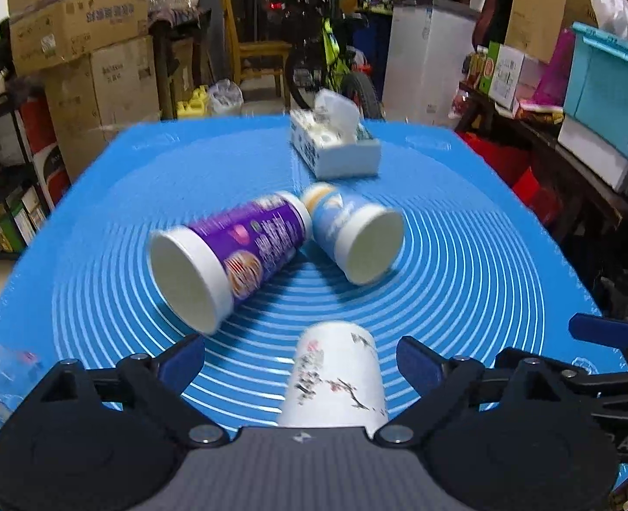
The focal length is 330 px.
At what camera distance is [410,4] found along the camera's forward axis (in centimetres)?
125.8

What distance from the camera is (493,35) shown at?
0.922 m

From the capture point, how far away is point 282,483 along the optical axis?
0.149 ft

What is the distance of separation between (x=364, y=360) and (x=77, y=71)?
3.533 feet

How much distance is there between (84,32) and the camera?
582 mm

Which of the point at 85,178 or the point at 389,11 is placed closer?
the point at 85,178

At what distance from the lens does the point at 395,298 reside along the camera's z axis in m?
0.274

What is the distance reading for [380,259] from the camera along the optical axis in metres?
0.276

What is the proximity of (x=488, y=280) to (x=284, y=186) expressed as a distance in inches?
10.33

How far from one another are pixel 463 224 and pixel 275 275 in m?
0.237

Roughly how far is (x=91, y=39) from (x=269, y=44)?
1429 mm

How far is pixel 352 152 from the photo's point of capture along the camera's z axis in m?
0.397

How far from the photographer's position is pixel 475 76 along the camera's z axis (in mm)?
1040

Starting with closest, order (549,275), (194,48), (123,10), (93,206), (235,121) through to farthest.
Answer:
(549,275), (93,206), (235,121), (123,10), (194,48)

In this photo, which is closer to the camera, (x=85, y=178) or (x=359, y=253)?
(x=359, y=253)

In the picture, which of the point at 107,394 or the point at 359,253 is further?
the point at 359,253

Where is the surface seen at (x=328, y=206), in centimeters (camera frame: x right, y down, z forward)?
(1.3, -4.2, 27.6)

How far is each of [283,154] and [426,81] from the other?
122.9 cm

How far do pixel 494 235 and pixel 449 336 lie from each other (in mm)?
179

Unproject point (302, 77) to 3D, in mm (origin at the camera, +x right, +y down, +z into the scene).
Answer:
(-42, -716, 1171)

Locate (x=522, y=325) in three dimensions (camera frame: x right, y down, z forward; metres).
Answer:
(0.197, 0.064, 0.256)

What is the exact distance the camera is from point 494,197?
0.424m

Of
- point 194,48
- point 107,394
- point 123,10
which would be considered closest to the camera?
point 107,394
